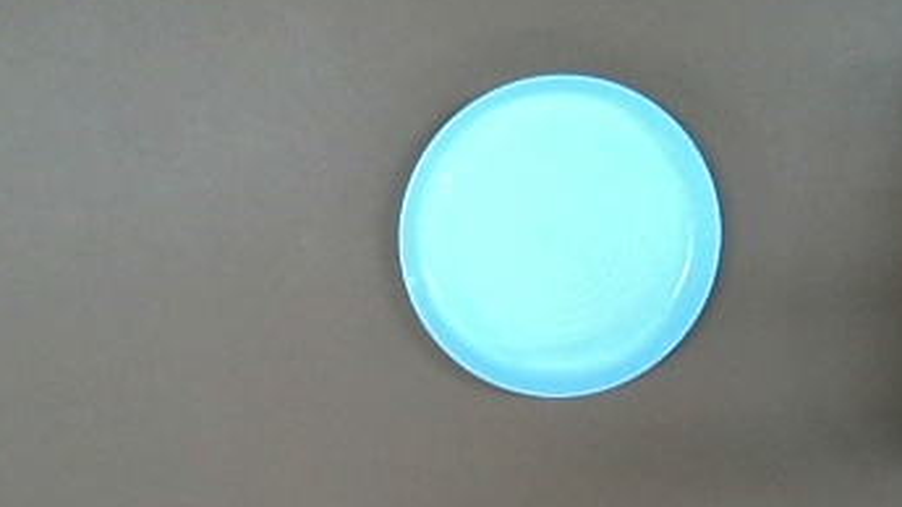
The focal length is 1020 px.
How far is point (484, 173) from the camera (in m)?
0.591
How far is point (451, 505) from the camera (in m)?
0.641
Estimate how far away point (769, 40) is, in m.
0.576
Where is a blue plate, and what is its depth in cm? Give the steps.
Location: (563, 212)
Edges: (401, 236), (720, 236)
Size in pixels = 720 − 401 = 319 px
True size ≈ 18.4 cm
Depth = focal length × true size / size in pixels = 1020 × 18.4 / 319 = 58.8 cm
